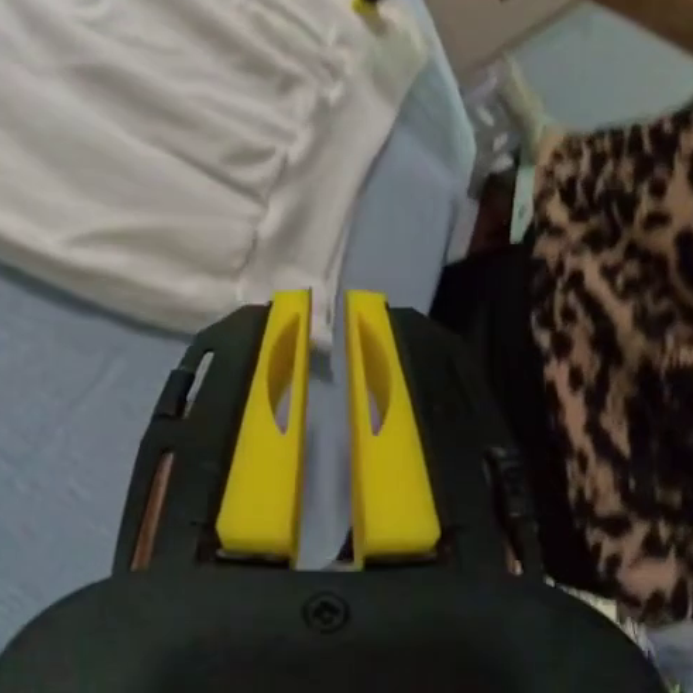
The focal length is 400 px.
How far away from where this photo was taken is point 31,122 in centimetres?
15.7

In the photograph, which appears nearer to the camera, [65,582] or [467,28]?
[65,582]

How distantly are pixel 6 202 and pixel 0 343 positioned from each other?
75 mm

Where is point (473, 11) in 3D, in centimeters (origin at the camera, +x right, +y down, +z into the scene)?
(74.5, -182.8, 165.0)

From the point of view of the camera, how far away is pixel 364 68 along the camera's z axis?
318 millimetres

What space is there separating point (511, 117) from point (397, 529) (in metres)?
1.942

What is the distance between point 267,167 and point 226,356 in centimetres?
19.5

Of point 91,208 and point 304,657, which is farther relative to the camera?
point 91,208

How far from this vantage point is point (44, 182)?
164 millimetres

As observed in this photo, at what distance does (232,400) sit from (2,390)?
156mm

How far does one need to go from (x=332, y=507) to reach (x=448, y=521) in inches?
8.12

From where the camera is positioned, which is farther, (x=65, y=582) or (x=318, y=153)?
(x=318, y=153)

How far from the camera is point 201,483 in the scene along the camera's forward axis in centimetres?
6.9

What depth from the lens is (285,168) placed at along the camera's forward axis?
252 mm

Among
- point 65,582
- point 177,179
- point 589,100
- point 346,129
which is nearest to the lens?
point 65,582

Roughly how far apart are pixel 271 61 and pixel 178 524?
0.315m

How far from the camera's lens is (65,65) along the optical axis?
166 millimetres

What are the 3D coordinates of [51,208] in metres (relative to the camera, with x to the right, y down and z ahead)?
(-0.158, -0.070, 0.167)

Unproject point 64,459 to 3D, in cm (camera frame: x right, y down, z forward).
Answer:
(-13.8, 6.0, 16.4)

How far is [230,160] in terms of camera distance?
0.756ft

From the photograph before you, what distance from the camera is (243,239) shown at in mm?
230

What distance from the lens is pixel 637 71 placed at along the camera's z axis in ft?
4.436

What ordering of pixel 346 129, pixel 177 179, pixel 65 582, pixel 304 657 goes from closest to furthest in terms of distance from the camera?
pixel 304 657 → pixel 65 582 → pixel 177 179 → pixel 346 129
